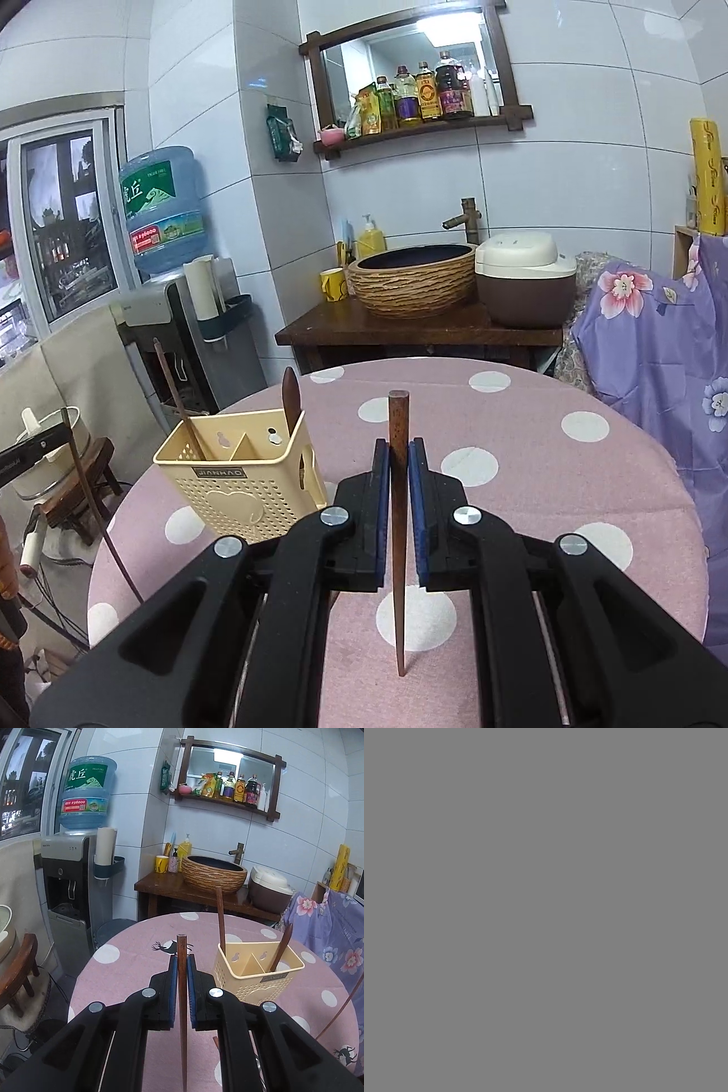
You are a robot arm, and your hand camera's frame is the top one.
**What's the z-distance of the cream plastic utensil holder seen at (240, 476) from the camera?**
0.252 meters

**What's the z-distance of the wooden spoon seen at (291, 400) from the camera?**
0.286 meters

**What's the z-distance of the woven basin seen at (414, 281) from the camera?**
0.803 meters

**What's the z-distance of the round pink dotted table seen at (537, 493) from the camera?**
0.327 meters

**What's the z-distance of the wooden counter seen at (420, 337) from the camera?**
0.816 meters

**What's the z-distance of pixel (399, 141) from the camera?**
1.013 meters

